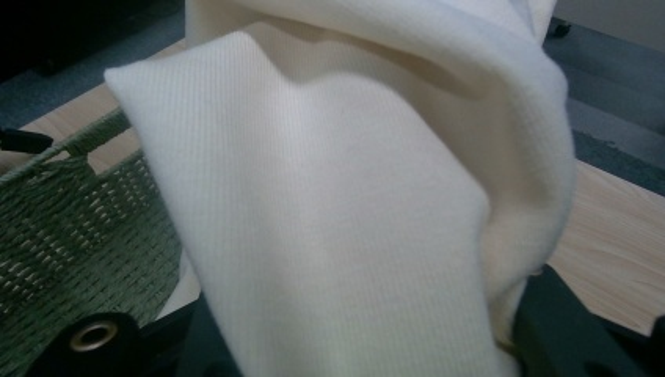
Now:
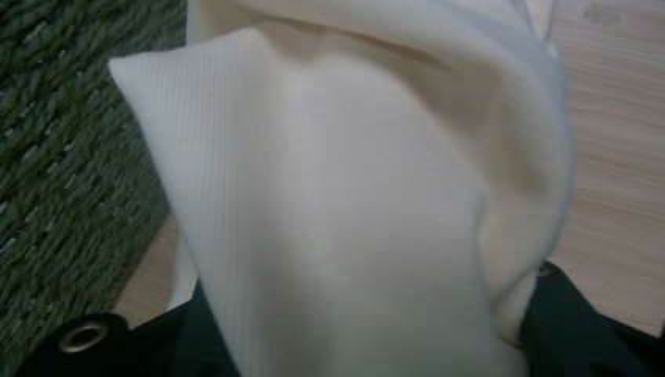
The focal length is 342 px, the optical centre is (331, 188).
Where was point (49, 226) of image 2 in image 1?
hidden
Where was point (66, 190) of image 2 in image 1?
hidden
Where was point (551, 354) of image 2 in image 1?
on the gripper
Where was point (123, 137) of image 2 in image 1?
hidden
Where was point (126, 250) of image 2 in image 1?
hidden
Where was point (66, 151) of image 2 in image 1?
hidden
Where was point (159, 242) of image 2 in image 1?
hidden
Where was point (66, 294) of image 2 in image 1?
hidden
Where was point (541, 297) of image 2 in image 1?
on the gripper
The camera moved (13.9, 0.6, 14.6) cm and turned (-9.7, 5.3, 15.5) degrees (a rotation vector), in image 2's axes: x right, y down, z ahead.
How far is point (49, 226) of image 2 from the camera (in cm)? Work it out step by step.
Same point in image 1: hidden, so can't triangulate
Depth by eye: about 11.8 cm
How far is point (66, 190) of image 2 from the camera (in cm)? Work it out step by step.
Same point in image 1: hidden, so can't triangulate
Depth by eye: about 12.0 cm
